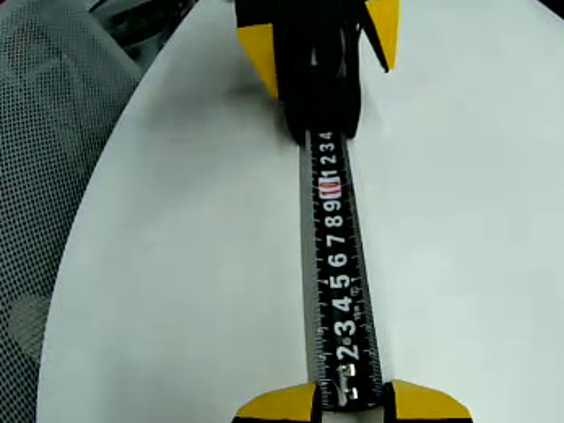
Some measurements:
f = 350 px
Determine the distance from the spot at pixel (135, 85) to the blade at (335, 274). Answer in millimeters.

about 303 millimetres

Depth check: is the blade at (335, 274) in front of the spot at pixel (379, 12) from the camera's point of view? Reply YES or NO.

YES

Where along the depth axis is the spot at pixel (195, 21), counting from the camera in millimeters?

about 373 millimetres

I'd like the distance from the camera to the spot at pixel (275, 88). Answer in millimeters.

about 202 millimetres

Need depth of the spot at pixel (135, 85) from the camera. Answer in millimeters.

about 327 millimetres

